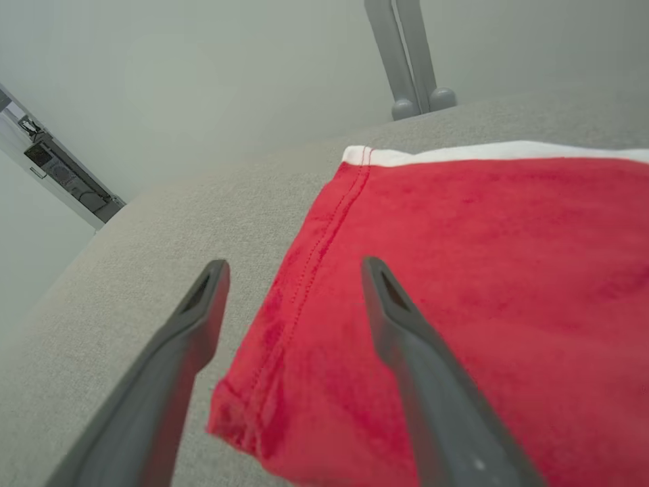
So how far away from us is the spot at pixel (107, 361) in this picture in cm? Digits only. 25.5
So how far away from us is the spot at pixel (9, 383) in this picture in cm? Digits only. 30.9
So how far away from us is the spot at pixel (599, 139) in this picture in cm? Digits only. 21.4
